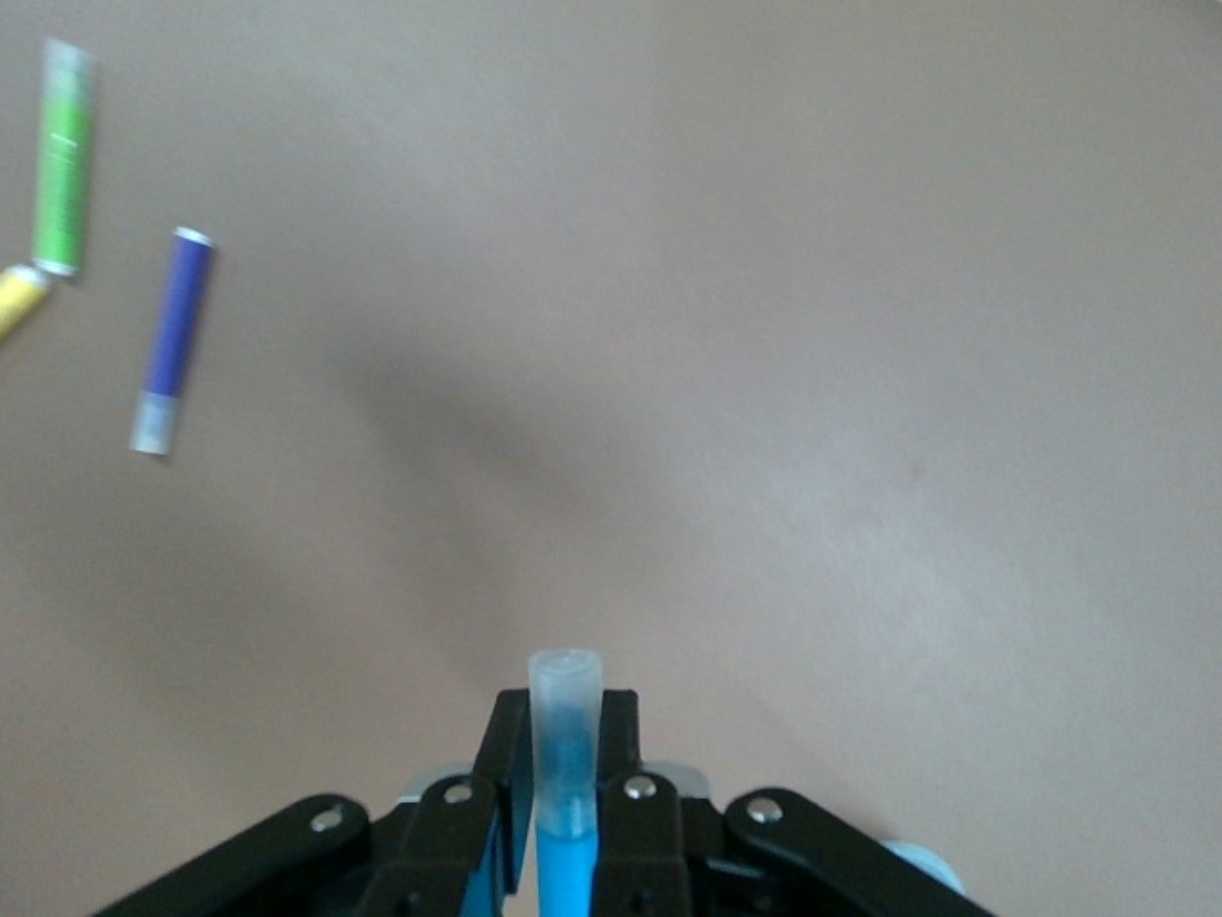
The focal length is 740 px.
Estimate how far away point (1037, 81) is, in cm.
39.3
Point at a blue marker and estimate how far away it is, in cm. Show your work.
Pixel: (193, 247)
Edges: (148, 451), (196, 231)
Size in pixels = sqrt((196 - 148)^2 + (451 - 231)^2) = 225 px
Actual size: about 13.2 cm
Distance from the camera = focal length * actual size / size in pixels = 740 * 13.2 / 225 = 43.4 cm
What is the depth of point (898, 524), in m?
0.404
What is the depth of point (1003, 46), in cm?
39.4
